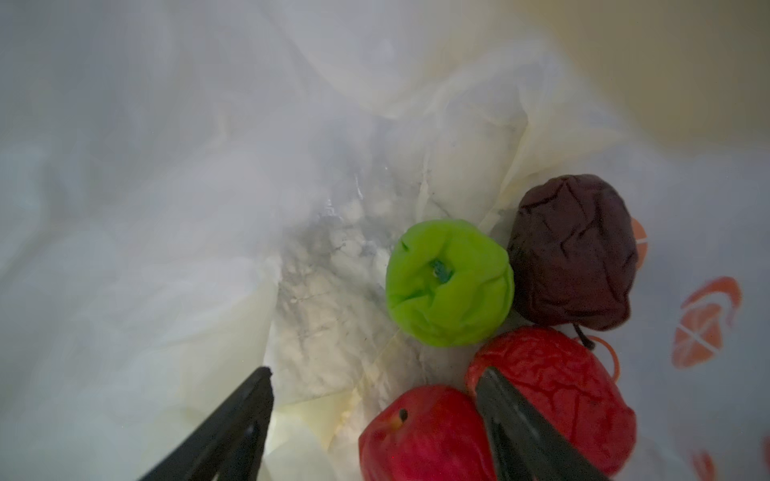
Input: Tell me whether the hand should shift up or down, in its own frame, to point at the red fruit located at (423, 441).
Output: down
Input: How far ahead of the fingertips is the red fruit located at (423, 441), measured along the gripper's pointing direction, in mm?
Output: 10mm
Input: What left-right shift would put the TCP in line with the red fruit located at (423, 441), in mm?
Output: 22mm right
